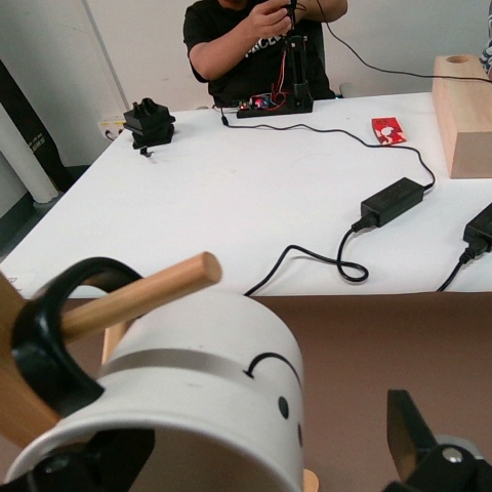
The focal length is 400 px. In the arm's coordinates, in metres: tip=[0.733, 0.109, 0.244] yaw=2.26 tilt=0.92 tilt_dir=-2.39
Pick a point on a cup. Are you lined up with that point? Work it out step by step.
Cup: at (188, 394)
Where the gripper would land if it went straight down: (272, 400)
Gap right in the picture ≈ -0.020 m
Gap up in the picture ≈ -0.018 m
Picture right, in the arm's axes = (cos(yaw), sin(yaw)) = (cos(2.26), sin(2.26)) = (-0.636, 0.772)
Picture up, in the arm's axes = (-sin(yaw), cos(yaw)) = (-0.772, -0.636)
Move = gap right × picture right + gap up × picture up = -0.020 × (-0.636, 0.772) + (-0.018) × (-0.772, -0.636) = (0.027, -0.004) m
New position = tip + move = (0.733, 0.109) + (0.027, -0.004) = (0.760, 0.105) m
Length of the move = √(0.027² + (-0.004)²) = 0.027 m
Lined up (within 0.02 m)? 0.027 ≥ 0.02, so no
